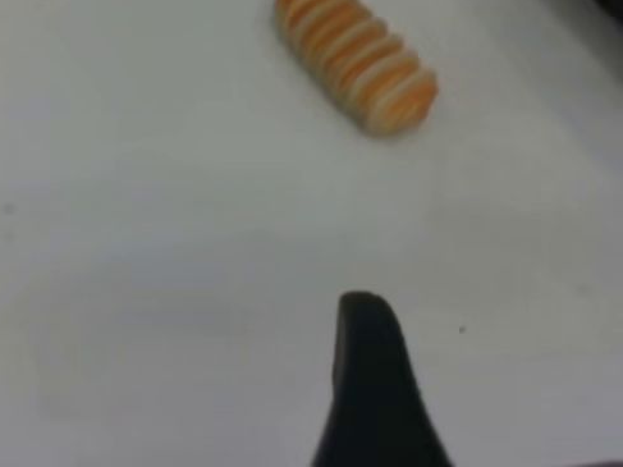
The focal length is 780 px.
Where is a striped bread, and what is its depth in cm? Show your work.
Position in the image: (374, 77)
Edges: (323, 84), (384, 23)
Size in pixels = √((384 − 323)² + (84 − 23)²) = 86 px
True size ≈ 5.9 cm
Depth = focal length × true size / size in pixels = 780 × 5.9 / 86 = 53.5 cm
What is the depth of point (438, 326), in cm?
46.4
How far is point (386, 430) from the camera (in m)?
0.088
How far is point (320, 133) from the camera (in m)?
0.540
